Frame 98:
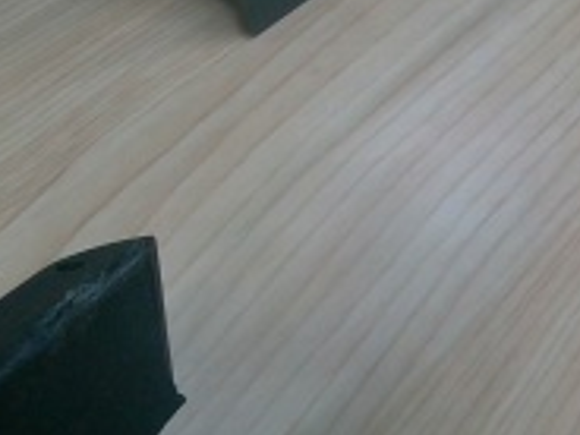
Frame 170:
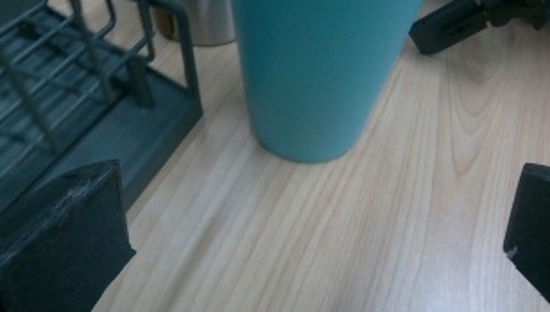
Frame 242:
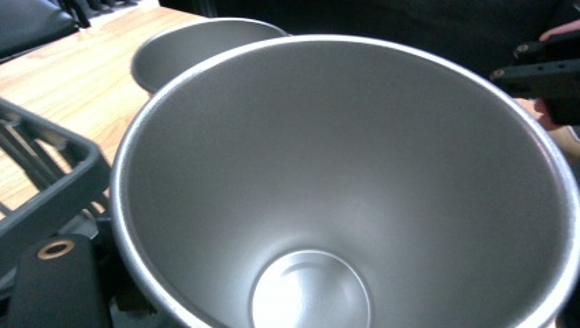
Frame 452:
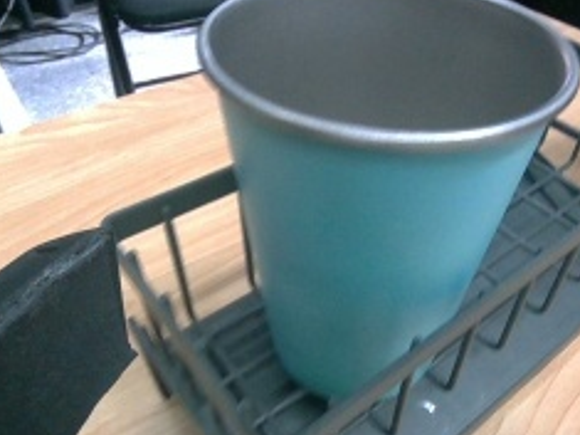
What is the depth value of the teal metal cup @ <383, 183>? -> 100 mm.
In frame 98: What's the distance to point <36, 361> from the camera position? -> 69 mm.
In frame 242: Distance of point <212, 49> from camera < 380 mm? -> Yes.
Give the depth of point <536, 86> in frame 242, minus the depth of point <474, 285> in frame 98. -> 39 mm.
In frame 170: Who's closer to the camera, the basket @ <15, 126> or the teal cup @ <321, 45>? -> The teal cup.
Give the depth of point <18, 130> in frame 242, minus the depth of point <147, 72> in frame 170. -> -106 mm.
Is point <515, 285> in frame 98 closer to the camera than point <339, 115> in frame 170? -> Yes.
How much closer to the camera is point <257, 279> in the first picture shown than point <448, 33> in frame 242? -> 761 mm.
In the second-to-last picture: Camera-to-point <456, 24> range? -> 874 mm.
